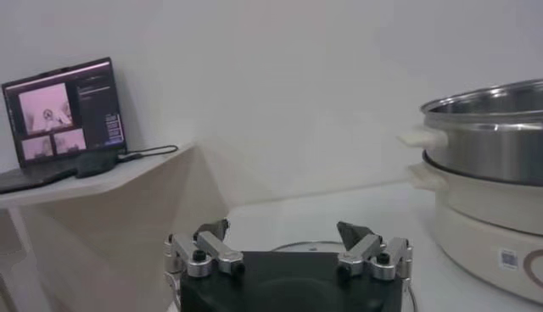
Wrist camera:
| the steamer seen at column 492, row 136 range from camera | 291 millimeters |
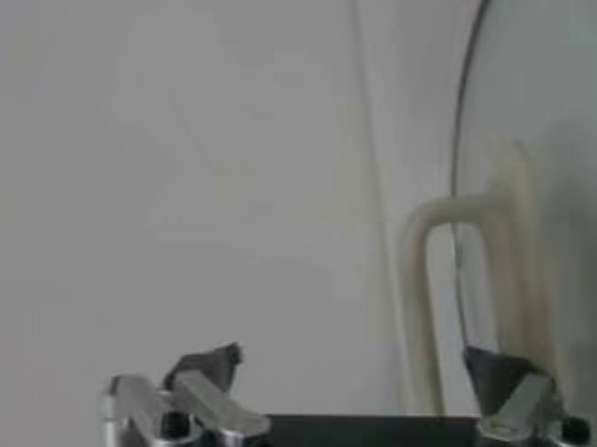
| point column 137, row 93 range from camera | 600 millimeters |
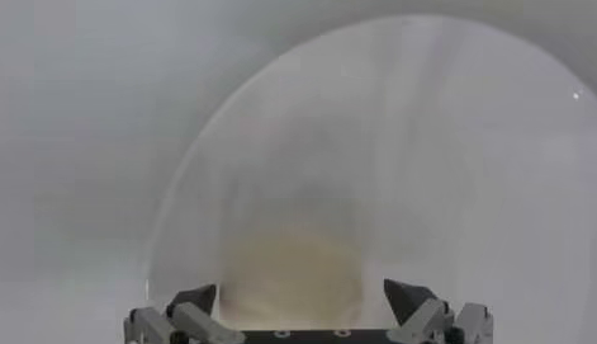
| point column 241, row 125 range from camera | 213 millimeters |
